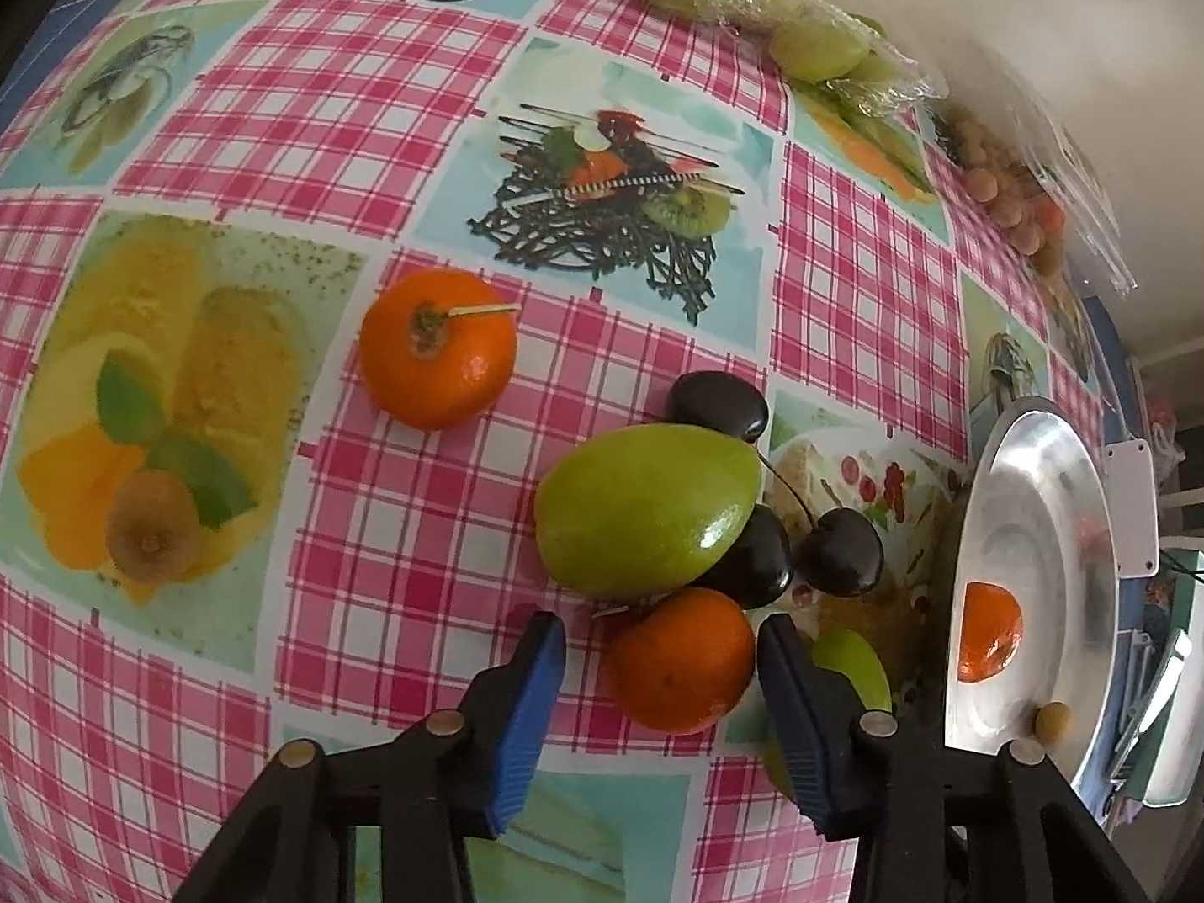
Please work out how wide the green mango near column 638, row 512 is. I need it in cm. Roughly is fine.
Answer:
~4 centimeters
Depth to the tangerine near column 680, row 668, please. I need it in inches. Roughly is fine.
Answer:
~4 inches
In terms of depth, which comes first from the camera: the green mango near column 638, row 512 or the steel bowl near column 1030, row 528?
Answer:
the green mango
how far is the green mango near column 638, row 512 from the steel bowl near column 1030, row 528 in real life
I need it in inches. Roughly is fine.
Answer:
~10 inches
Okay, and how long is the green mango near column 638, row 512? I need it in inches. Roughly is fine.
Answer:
~2 inches
